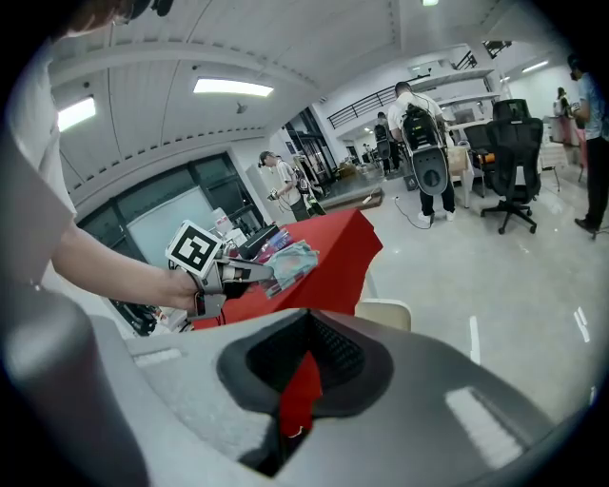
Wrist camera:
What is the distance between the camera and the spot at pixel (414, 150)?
Approximately 104.7 centimetres.
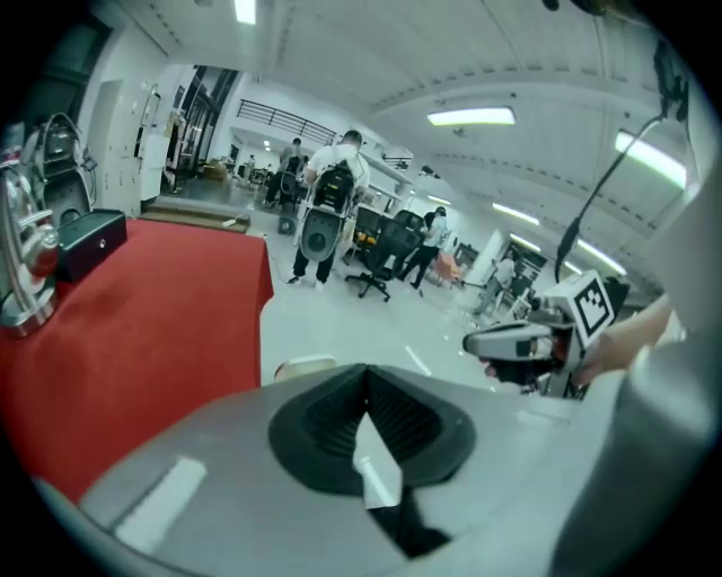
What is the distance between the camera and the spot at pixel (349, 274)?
Approximately 256.3 centimetres.
